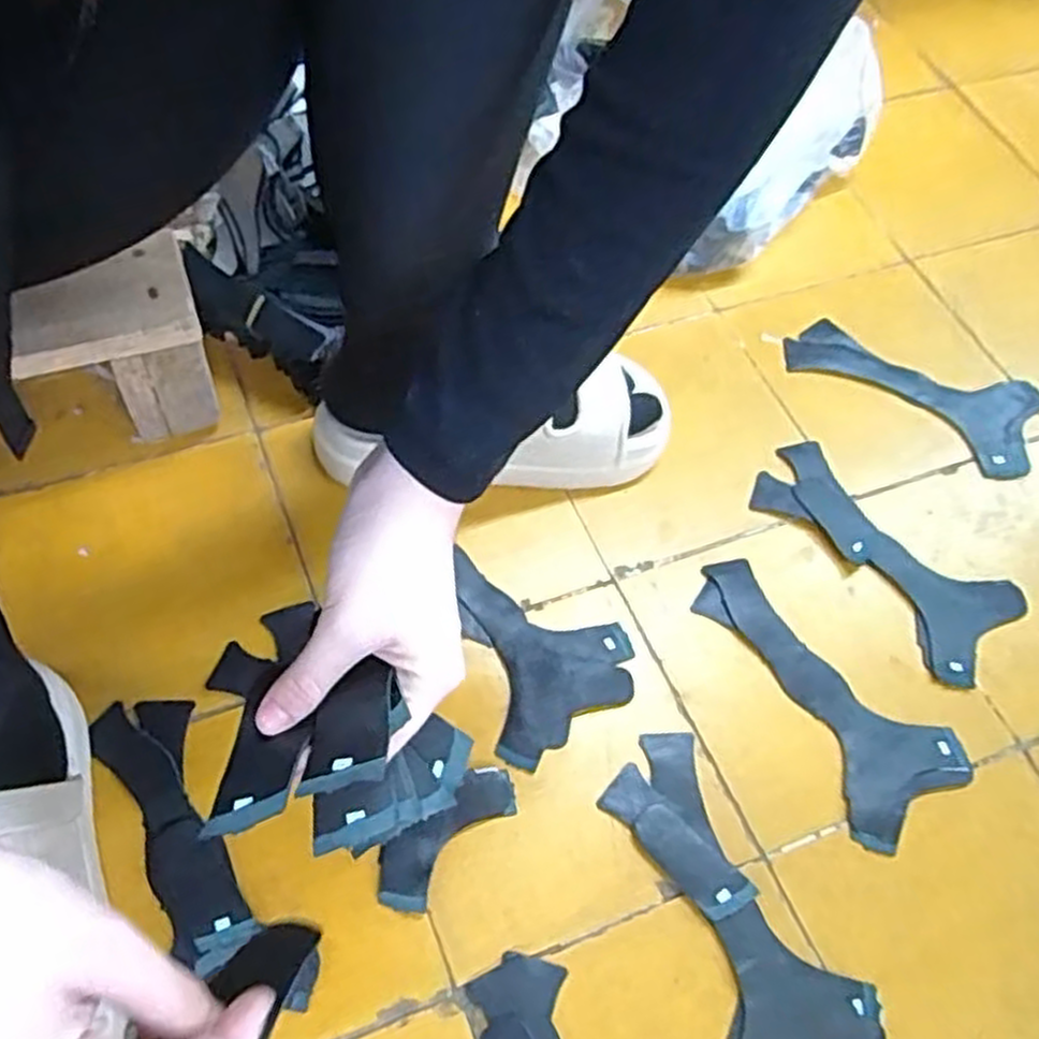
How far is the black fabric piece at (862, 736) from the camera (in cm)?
56.2
